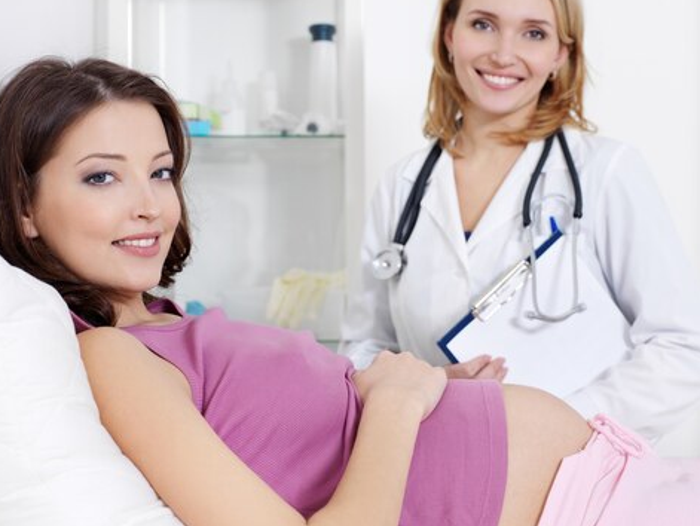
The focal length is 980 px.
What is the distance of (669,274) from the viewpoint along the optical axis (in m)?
1.67

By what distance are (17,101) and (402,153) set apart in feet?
4.73

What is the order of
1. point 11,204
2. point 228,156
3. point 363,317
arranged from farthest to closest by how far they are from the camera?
point 228,156, point 363,317, point 11,204

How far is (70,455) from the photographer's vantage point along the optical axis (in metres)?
0.90

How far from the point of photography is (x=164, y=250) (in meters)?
1.30

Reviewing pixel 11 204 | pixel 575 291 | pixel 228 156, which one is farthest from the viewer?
pixel 228 156

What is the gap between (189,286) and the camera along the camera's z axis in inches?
93.0

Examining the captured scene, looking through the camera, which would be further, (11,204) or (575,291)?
(575,291)

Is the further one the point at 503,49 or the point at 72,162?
the point at 503,49

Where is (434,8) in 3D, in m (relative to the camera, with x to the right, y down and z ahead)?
(0.21, -0.64, 2.46)

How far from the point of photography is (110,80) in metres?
1.28

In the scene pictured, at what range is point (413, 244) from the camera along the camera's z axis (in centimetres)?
182

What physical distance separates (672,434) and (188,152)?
1557mm

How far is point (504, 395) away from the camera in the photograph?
1261 millimetres

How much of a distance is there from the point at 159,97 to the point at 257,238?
3.34ft

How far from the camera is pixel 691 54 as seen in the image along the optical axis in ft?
8.02

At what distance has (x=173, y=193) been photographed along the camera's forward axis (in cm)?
131

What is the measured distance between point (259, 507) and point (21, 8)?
0.71 metres

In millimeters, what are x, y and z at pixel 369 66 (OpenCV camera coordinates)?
(49, -498, 2481)

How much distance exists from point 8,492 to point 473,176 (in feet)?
3.80

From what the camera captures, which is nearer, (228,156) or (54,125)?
(54,125)

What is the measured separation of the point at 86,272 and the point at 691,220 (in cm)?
172

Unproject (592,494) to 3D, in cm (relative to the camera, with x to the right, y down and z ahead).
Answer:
(30, 29, 120)
